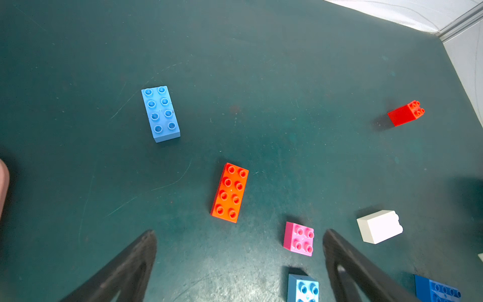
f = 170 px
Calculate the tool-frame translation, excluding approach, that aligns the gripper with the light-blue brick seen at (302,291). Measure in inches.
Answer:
Right: 3.0 in, down: 5.8 in.
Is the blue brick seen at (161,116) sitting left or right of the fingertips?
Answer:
Left.
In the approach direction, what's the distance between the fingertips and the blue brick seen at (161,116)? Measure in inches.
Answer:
5.7 in.
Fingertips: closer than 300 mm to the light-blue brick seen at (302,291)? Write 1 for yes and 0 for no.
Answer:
1
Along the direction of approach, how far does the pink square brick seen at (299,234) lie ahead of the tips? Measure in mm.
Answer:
84 mm.
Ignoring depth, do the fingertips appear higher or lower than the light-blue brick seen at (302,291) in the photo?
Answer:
Higher.
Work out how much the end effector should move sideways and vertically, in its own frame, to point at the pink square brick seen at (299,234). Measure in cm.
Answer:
Right: 7.7 cm, down: 10.3 cm.
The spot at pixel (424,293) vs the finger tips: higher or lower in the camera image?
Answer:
Lower.
